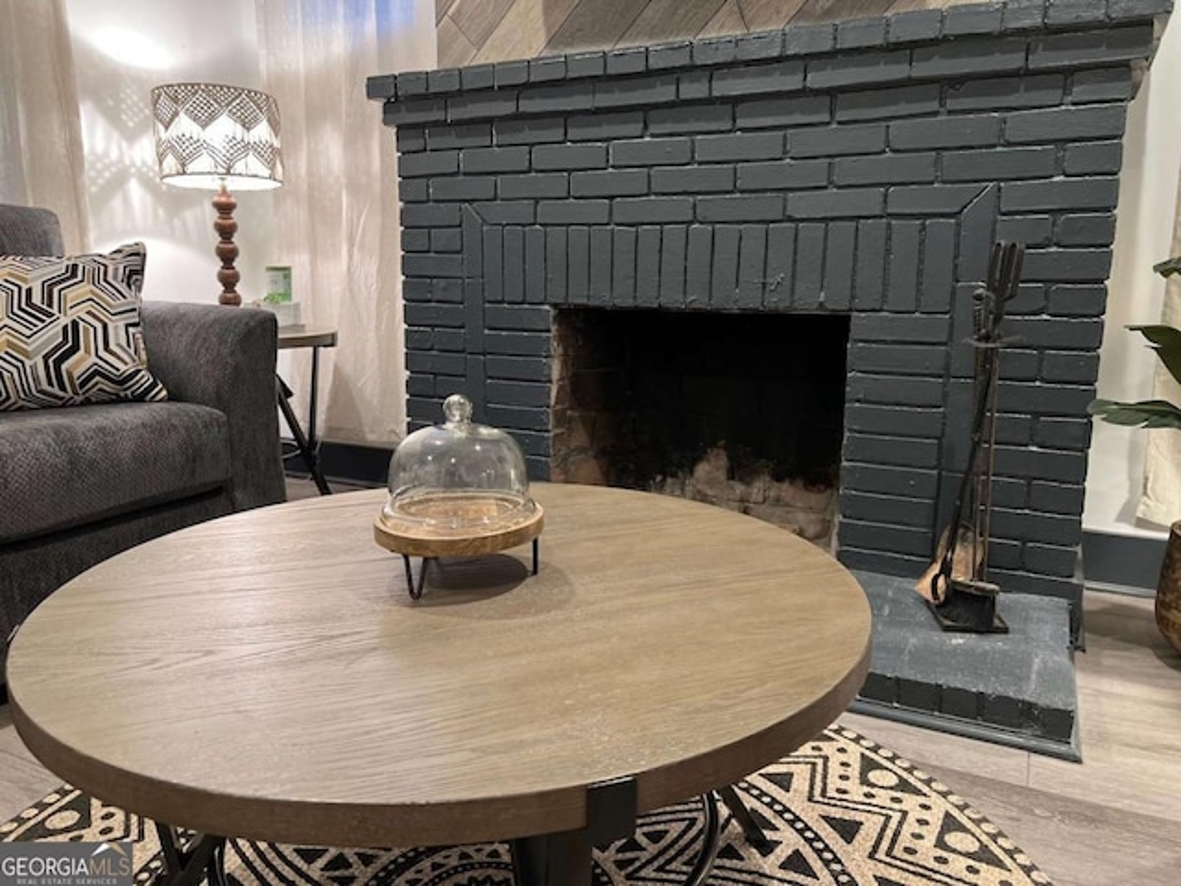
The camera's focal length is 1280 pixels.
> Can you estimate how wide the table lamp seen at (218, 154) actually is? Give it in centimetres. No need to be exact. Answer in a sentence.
The true width of the table lamp seen at (218, 154) is 31 centimetres.
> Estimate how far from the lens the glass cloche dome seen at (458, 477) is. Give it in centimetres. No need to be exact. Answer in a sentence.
The glass cloche dome seen at (458, 477) sits 187 centimetres from the camera.
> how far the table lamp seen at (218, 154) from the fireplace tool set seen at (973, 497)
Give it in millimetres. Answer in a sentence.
Between the table lamp seen at (218, 154) and the fireplace tool set seen at (973, 497), the distance is 2091 millimetres.
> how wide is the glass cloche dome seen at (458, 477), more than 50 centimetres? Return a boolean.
False
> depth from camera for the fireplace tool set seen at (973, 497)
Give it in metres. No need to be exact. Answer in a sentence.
Measured from the camera, the fireplace tool set seen at (973, 497) is 2.59 metres away.
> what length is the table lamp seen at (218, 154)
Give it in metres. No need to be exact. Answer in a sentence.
Measured end to end, the table lamp seen at (218, 154) is approximately 0.58 metres.
